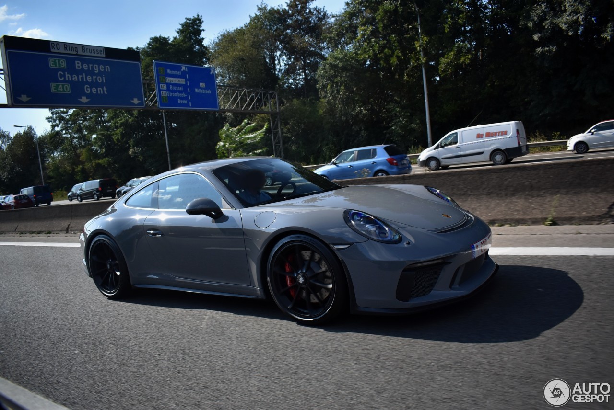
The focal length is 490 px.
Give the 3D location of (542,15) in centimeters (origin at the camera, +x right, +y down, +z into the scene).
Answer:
(1371, -1106, 2866)

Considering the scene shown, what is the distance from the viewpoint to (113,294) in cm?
526

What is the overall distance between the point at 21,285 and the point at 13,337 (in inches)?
103

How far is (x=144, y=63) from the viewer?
5075 cm

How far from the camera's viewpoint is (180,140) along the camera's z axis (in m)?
51.6

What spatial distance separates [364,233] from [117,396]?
6.07ft

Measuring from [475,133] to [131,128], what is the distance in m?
41.5

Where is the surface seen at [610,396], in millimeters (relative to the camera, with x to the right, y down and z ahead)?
(1351, 852, 2191)

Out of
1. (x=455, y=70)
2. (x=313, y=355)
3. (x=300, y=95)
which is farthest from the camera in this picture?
(x=300, y=95)

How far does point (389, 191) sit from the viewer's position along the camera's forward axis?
4441mm

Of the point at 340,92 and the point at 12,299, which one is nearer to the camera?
the point at 12,299

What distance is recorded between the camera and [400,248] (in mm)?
3297

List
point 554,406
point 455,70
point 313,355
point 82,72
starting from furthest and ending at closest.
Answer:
1. point 455,70
2. point 82,72
3. point 313,355
4. point 554,406

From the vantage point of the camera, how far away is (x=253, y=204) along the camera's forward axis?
4.18m

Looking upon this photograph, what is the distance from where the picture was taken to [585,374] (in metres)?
2.42

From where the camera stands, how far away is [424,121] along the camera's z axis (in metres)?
36.8

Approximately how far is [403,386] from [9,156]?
88.7m

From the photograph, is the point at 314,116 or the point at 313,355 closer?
the point at 313,355

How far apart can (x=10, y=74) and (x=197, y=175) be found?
18.3m

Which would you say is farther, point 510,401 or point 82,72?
point 82,72

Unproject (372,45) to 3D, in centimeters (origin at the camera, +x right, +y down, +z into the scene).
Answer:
(494, -1195, 3694)

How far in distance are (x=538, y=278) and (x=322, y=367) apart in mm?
2177

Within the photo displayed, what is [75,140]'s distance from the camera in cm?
6988
